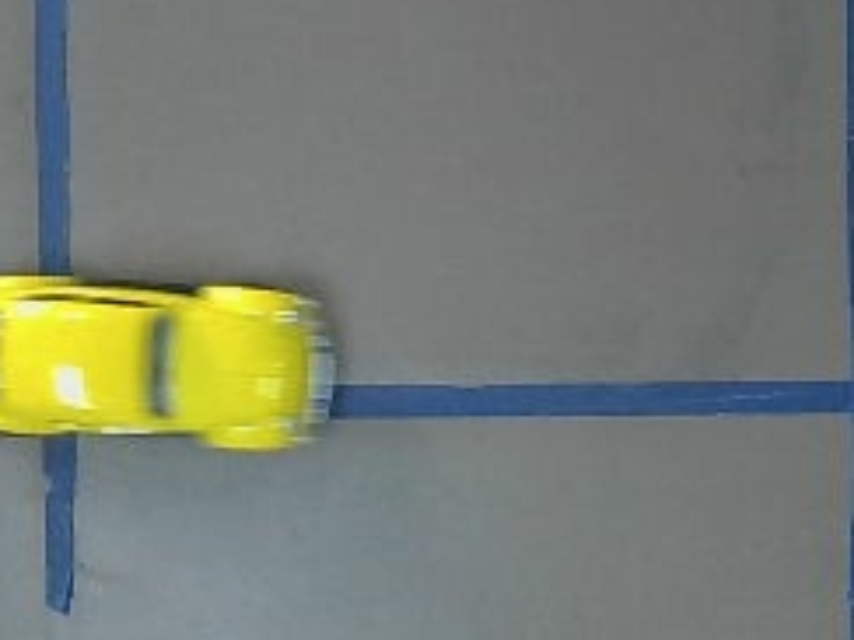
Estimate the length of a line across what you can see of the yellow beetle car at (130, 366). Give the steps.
Actual span ≈ 4.2 cm
Edge pixels: (127, 433), (135, 289)
Span in the image = √((135 - 127)² + (433 - 289)²) = 144 px
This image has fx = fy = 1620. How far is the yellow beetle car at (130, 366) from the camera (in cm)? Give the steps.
Depth = focal length · actual span / span in the image = 1620 · 4.2 / 144 = 47.2 cm
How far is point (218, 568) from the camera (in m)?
0.498
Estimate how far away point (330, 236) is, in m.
0.491
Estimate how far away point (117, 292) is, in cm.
47.8
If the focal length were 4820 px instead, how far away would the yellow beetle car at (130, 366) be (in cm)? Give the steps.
Depth = focal length · actual span / span in the image = 4820 · 4.2 / 144 = 140.6 cm
